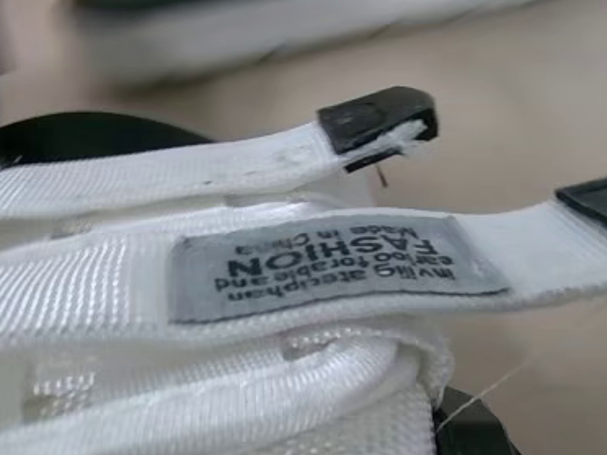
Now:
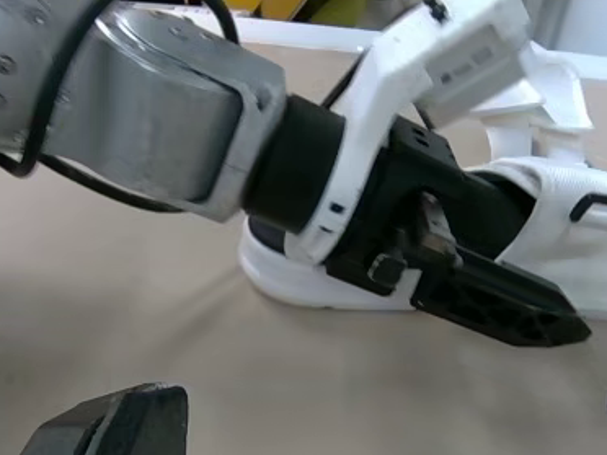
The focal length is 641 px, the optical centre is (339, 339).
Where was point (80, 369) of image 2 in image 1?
out of view
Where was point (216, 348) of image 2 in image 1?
hidden
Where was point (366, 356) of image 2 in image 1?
[208, 129]
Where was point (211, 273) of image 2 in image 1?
[33, 103]
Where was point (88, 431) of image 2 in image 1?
on the gripper
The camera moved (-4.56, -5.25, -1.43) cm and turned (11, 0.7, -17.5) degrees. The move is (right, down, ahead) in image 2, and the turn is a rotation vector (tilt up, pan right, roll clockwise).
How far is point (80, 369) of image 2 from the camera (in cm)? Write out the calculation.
Match in image 1: out of view, so can't triangulate
Depth ≈ 24.3 cm
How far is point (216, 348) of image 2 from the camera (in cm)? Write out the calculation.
Match in image 1: hidden, so can't triangulate
Depth ≈ 26.3 cm
